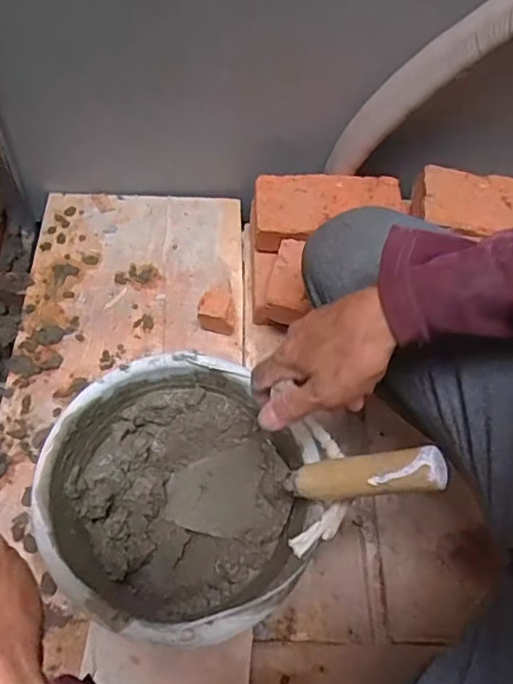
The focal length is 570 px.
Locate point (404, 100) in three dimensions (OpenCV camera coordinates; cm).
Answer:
(18.0, -29.4, 68.6)

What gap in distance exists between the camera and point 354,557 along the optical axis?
25.81 inches

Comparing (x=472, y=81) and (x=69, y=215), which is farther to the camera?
(x=69, y=215)

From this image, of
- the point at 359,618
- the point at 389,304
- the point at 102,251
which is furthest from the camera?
the point at 102,251

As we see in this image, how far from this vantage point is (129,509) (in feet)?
1.840

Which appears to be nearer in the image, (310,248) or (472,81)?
(310,248)

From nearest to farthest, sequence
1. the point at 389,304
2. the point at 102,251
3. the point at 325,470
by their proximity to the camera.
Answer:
the point at 389,304
the point at 325,470
the point at 102,251

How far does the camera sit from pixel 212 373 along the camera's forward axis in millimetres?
565

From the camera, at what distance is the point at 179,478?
0.581 m

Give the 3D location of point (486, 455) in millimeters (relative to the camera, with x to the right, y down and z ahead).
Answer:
(172, 84, 443)

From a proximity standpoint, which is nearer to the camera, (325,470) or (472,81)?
(325,470)

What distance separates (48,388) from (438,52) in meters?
0.610

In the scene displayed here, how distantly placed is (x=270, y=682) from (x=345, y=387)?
14.47 inches

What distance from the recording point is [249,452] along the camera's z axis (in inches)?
22.33

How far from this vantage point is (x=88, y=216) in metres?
0.820

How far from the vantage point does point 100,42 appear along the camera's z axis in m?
0.721

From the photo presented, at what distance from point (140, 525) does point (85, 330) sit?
0.290 m

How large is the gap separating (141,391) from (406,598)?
0.367 meters

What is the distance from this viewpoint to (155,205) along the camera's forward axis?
84.0 centimetres

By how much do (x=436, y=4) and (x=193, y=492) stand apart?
0.602 metres

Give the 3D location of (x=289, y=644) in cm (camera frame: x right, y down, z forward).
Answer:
(3.3, 31.5, 61.1)

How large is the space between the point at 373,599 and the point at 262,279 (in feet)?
1.322

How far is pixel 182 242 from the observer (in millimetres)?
815
